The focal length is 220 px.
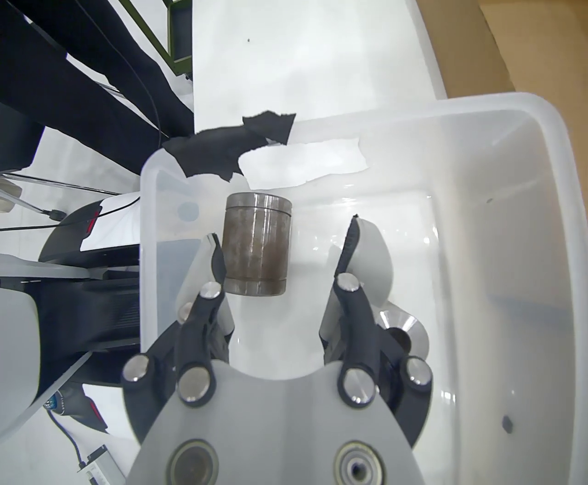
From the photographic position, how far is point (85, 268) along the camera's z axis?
53.2 centimetres

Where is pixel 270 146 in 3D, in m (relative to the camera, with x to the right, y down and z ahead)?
(-0.007, -0.040, 0.103)

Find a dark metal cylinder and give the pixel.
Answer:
[257,244]

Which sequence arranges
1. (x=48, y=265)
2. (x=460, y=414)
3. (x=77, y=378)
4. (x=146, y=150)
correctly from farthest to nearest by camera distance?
(x=146, y=150) → (x=77, y=378) → (x=48, y=265) → (x=460, y=414)

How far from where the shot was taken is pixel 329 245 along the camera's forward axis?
0.184 meters

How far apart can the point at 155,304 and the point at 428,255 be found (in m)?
0.185

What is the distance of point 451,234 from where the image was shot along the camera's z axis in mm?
161

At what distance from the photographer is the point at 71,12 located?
13.56 inches

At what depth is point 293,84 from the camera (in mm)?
208

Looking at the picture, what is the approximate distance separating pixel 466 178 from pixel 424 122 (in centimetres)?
7.4

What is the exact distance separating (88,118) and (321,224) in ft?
2.024

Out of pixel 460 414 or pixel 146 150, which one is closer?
pixel 460 414

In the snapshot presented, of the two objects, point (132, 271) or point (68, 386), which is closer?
point (68, 386)

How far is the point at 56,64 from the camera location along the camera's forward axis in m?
0.377

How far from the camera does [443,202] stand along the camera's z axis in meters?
0.164

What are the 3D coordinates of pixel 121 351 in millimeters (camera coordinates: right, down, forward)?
(-437, 318, 562)

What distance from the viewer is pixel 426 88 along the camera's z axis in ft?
0.585

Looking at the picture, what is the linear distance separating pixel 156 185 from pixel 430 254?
7.55 inches
